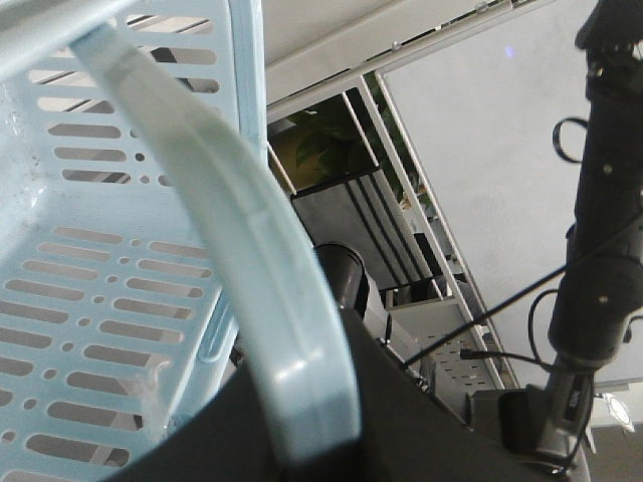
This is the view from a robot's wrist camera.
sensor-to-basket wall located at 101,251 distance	0.345 meters
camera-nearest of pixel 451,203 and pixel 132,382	pixel 132,382
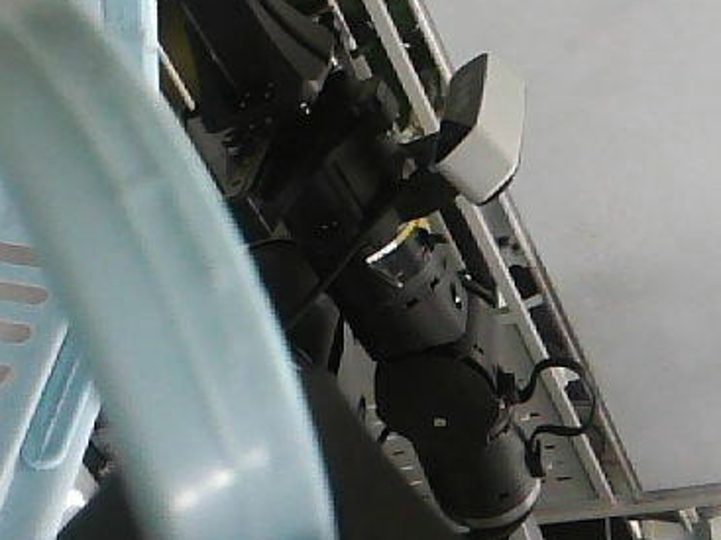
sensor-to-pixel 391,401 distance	0.461 meters
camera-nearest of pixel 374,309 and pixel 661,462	pixel 374,309
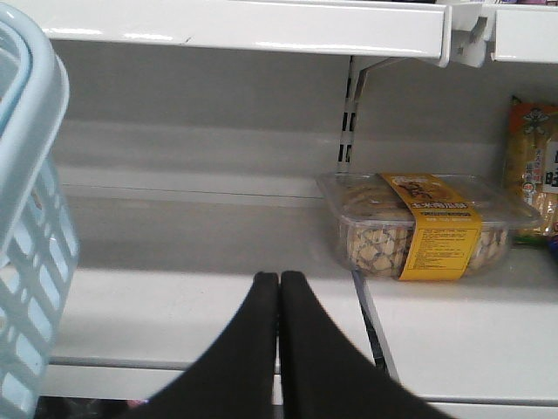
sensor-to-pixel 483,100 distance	0.622 meters
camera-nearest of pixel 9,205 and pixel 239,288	pixel 9,205
